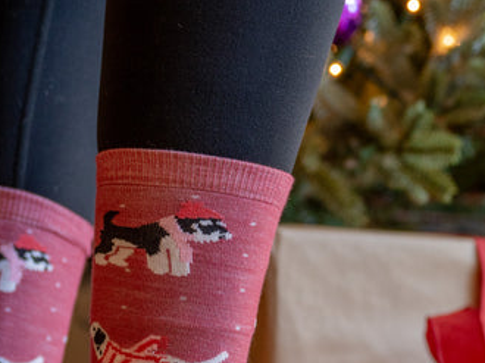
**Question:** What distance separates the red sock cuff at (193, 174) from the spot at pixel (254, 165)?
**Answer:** roughly 3.1 centimeters

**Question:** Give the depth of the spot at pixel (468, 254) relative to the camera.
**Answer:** Somewhere near 118.5 centimeters.

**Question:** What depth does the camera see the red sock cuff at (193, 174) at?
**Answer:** Maybe 84.3 centimeters.

